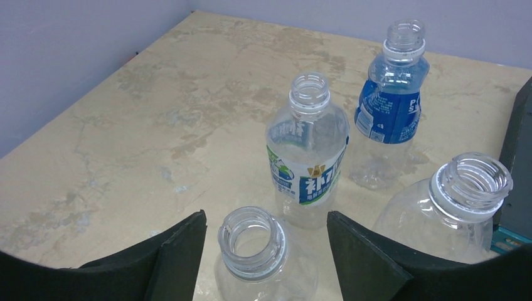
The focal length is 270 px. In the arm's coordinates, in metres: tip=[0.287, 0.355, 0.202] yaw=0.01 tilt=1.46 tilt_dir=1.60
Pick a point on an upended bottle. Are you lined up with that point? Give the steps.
Upended bottle: pixel (435, 219)
Spot straight below the gripper: below the image
Error right in the image ≈ 0.093 m
Error up in the image ≈ 0.002 m
Image right, in the arm's axes = (cos(yaw), sin(yaw)) = (cos(0.01), sin(0.01)) = (1.000, 0.010)
Image up, in the arm's axes = (-sin(yaw), cos(yaw)) = (-0.010, 1.000)
Move = error right × image right + error up × image up = 0.093 × (1.000, 0.010) + 0.002 × (-0.010, 1.000) = (0.093, 0.003) m
Goal = tip + move = (0.287, 0.355) + (0.093, 0.003) = (0.380, 0.358) m
Length of the move = √(0.093² + 0.003²) = 0.093 m
Lined up (within 0.02 m)? 0.093 ≥ 0.02, so no
